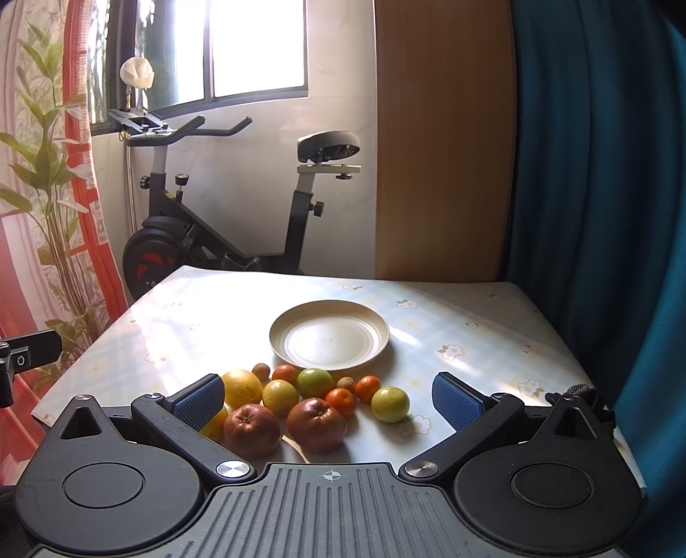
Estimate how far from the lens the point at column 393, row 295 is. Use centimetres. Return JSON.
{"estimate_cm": 67.4}
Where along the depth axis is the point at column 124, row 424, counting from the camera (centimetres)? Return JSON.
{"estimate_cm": 7.4}
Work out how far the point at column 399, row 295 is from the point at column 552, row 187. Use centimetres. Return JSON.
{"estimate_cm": 42.9}
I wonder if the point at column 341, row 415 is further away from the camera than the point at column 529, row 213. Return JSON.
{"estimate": false}
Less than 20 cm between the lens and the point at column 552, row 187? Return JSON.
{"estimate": false}
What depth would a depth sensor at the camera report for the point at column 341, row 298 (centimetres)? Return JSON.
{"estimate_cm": 66.9}
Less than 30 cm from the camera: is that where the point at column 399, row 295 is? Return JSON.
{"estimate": false}
